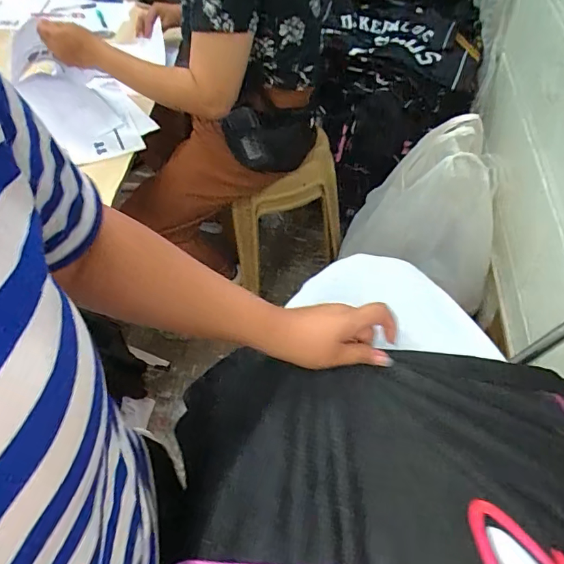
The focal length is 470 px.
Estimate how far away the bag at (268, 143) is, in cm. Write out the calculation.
Opposite edges: (222, 130), (316, 130)
Real span ~ 21.6 cm
Span in pixels = 316 - 222 = 94 px
Depth = focal length * real span / span in pixels = 470 * 21.6 / 94 = 108.0 cm
